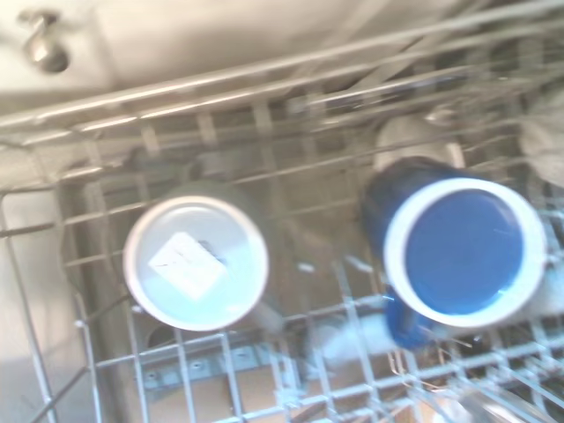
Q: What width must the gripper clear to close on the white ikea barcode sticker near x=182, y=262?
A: approximately 3.5 centimeters
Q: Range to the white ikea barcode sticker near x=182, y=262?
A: approximately 29.5 centimeters
